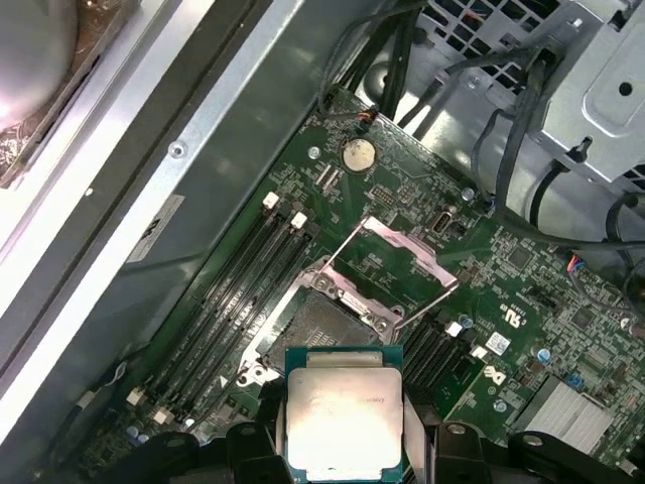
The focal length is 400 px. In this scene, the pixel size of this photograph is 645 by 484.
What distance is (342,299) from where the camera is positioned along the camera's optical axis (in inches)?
9.90

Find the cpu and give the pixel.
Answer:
[345, 417]

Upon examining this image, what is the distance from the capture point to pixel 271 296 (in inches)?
10.07

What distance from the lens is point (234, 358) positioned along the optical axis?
0.260 m

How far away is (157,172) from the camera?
4.15 inches

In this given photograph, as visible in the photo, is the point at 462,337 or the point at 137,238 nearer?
the point at 137,238

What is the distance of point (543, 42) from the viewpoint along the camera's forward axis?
202 millimetres

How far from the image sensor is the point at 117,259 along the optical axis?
0.351ft

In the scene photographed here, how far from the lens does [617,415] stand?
0.868 ft

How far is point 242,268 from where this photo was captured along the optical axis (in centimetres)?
25.4

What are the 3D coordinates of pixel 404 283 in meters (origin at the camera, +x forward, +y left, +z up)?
(0.259, -0.053, -0.024)

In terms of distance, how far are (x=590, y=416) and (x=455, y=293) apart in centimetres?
11.7

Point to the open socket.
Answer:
(310,325)

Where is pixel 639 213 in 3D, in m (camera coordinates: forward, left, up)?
(0.273, -0.220, 0.023)

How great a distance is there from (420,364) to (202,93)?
214mm

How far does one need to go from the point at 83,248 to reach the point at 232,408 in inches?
7.30

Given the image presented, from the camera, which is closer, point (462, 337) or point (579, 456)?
point (579, 456)

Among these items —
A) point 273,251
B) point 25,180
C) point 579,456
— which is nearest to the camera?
point 579,456

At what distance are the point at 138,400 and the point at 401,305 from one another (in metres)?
0.176
